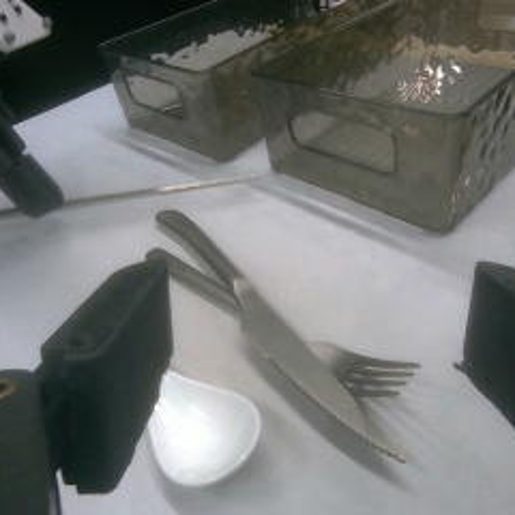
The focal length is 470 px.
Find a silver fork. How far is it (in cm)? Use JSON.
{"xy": [372, 378], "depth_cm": 21.3}
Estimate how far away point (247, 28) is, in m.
0.527
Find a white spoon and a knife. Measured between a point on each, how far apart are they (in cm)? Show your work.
White spoon: pixel (204, 419), depth ≈ 20.9 cm
Knife: pixel (269, 331), depth ≈ 23.1 cm
Offset in the image plane ≈ 4.6 cm
Depth offset = 23.1 − 20.9 = 2.2 cm
Straight-line distance = √(offset in the image plane² + depth offset²) = √(4.6² + 2.2²) = 5.1 cm
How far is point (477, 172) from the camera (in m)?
0.269
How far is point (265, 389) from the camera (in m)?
0.218
